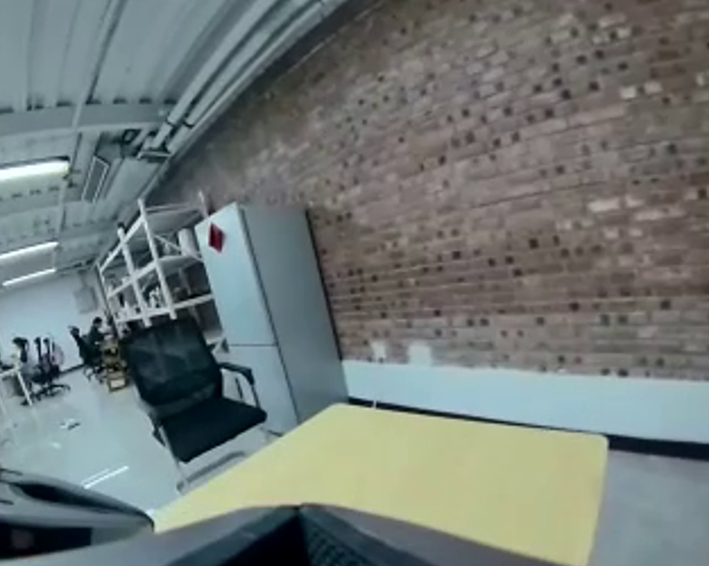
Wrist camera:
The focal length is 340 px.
**Question:** How far into the scene is pixel (x=327, y=313), counting from the camera (m)?
**Answer:** about 2.27 m

**Question:** What's the depth of pixel (x=12, y=352) in this frame (m)?
**Answer:** about 3.52 m

**Question:** Is it more than 1 m from the camera to pixel (x=479, y=213)?
**Answer:** yes

**Question:** Determine the distance from pixel (x=96, y=322) to pixel (x=322, y=462). (Unit: m)
**Answer:** about 5.29 m

**Question:** Quick one: depth of pixel (x=96, y=322) (m)?
**Answer:** about 4.25 m

**Question:** What distance separates pixel (x=365, y=469) from the camera (m)?
**Answer:** about 0.52 m

